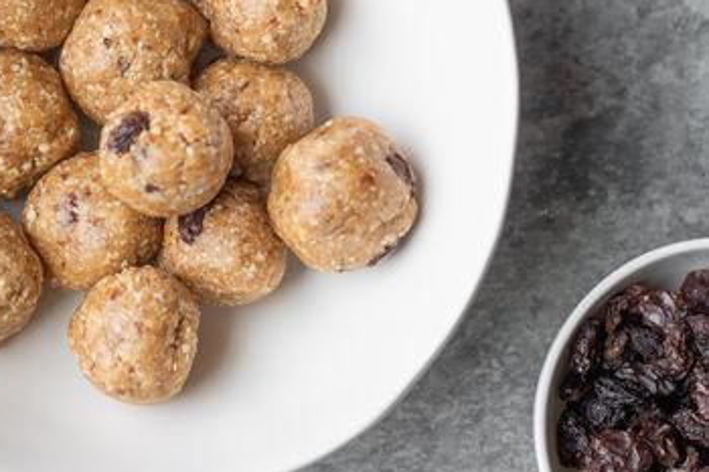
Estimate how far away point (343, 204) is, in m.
0.734
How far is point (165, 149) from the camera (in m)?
0.726
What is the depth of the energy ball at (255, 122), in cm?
75.4
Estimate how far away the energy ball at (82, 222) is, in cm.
74.9
